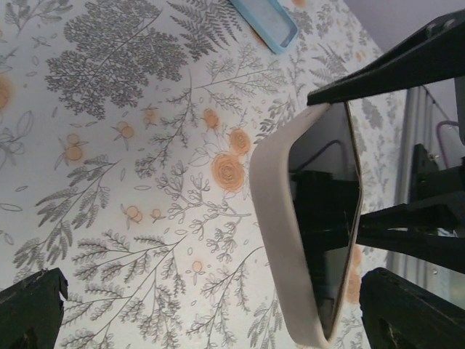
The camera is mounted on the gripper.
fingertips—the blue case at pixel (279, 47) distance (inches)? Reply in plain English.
The gap between the jaw tips and the blue case at pixel (279, 47) is about 14.9 inches.

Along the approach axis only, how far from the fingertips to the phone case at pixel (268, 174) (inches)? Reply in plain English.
For the fingertips to be even with the phone case at pixel (268, 174), the arm must advance 0.8 inches.

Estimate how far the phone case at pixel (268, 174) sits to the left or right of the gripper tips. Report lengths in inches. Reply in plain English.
The lateral shift required before the jaws line up with the phone case at pixel (268, 174) is 0.7 inches to the right.

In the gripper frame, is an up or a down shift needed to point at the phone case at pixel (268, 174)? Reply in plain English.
To aim directly at the phone case at pixel (268, 174), the end effector must shift, in its own frame, up.

